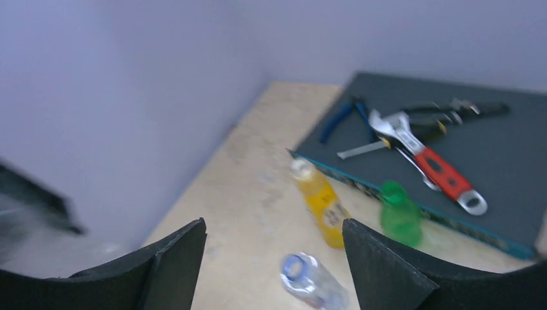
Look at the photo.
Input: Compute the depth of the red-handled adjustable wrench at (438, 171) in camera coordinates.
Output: It's about 452 mm away.
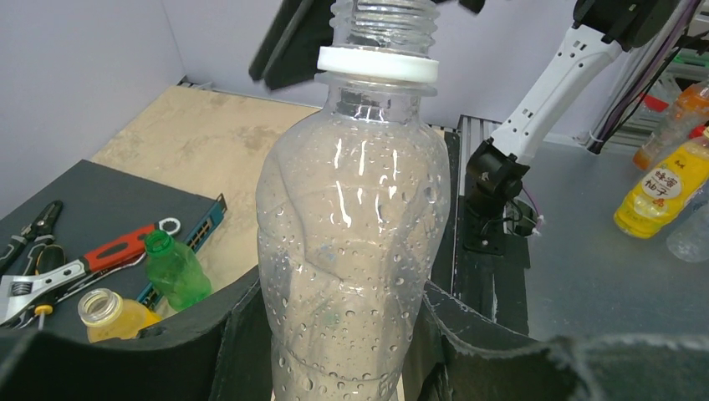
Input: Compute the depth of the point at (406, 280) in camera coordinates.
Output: It's about 89 mm away.
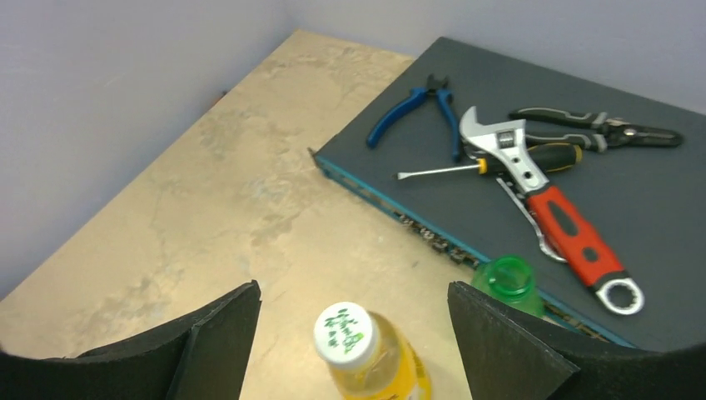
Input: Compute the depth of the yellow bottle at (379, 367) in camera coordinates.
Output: It's about 184 mm away.
